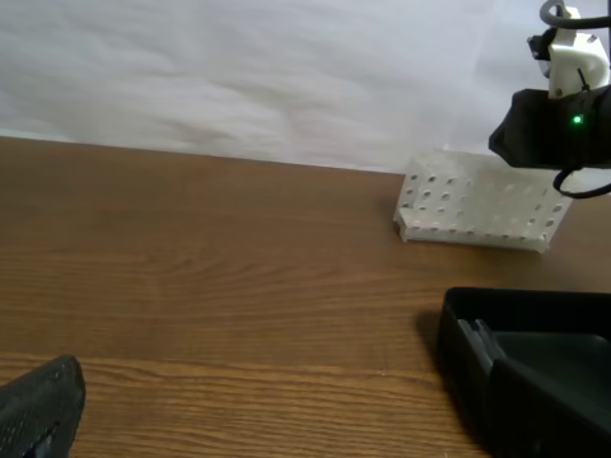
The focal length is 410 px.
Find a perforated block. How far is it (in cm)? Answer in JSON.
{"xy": [483, 202], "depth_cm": 46.4}
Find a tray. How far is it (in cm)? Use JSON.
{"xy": [570, 363], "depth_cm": 33.8}
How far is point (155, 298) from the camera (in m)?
0.349
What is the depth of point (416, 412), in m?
0.283
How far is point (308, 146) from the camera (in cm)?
62.1
